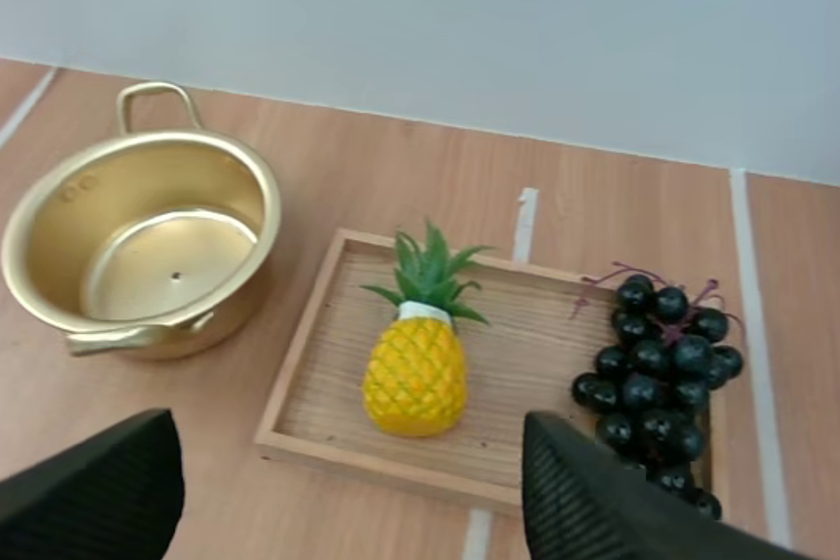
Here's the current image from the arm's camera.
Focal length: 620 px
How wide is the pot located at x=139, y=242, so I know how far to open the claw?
The estimated width of the pot located at x=139, y=242 is 16.5 centimeters.
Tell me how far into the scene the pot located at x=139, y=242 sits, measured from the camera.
Along the camera's viewing axis, the pot located at x=139, y=242 is 43.6 centimeters out.
